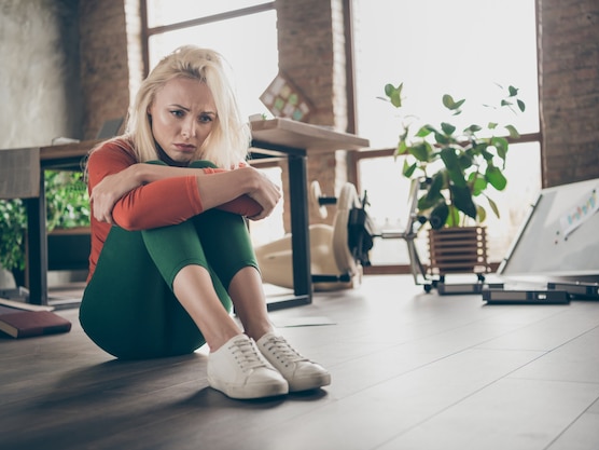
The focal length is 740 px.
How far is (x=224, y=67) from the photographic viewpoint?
1820 millimetres

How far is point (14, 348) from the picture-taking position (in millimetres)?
2291

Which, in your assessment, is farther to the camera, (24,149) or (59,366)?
(24,149)

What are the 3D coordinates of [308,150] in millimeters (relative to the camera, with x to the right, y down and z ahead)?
(44, -356, 3551)

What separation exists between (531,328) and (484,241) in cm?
205

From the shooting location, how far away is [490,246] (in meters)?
5.38

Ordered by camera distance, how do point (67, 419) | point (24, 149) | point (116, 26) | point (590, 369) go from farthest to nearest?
point (116, 26) → point (24, 149) → point (590, 369) → point (67, 419)

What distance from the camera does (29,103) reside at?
6.30 m

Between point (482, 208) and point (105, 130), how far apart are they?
223 cm

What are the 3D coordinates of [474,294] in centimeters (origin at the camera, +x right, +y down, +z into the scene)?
(87, 34, 367)

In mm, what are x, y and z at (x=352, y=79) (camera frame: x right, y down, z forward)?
(415, -1133, 5768)

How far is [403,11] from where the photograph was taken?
574cm

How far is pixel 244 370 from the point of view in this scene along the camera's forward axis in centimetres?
134

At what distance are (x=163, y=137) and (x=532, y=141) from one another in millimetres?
4008

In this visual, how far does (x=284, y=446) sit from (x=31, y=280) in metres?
2.93

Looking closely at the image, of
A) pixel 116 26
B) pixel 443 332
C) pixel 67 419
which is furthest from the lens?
pixel 116 26

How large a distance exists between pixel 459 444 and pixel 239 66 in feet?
18.6

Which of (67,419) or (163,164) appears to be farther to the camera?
(163,164)

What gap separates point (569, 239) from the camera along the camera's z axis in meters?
3.93

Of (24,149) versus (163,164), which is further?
(24,149)

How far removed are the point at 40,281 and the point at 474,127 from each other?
256cm

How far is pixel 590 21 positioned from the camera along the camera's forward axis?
468 centimetres

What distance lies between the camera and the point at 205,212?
1561mm
